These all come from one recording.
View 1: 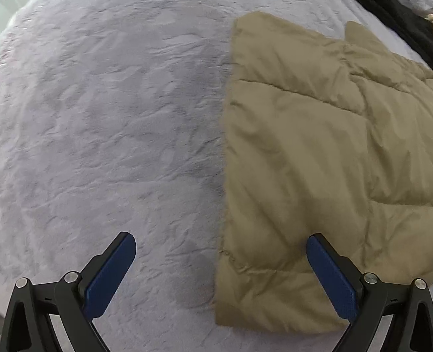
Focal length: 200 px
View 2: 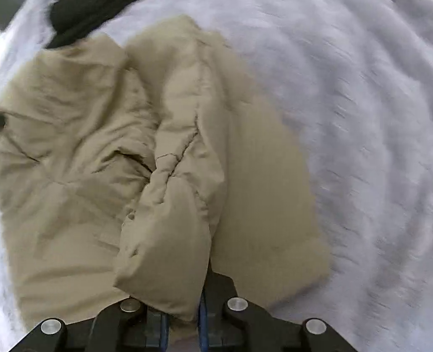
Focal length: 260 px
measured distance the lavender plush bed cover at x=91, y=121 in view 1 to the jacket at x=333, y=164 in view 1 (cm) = 26.3
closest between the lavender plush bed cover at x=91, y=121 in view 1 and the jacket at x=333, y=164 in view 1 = jacket
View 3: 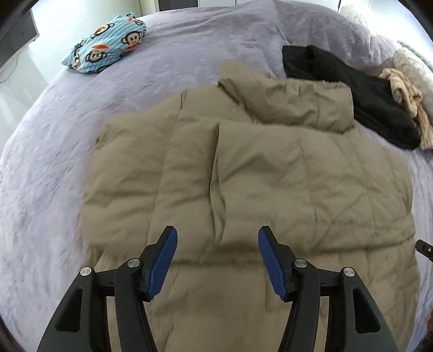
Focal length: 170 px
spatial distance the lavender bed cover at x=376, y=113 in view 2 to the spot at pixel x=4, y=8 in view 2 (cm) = 321.8
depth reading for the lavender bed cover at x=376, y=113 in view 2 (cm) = 21.3
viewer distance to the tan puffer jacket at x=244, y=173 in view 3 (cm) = 16.2
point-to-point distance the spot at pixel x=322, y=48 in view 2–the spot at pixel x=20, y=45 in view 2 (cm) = 95.7
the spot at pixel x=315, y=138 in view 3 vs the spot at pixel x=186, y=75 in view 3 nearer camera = spot at pixel x=315, y=138 in view 3
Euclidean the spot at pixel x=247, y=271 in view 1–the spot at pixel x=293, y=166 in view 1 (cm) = 9.7
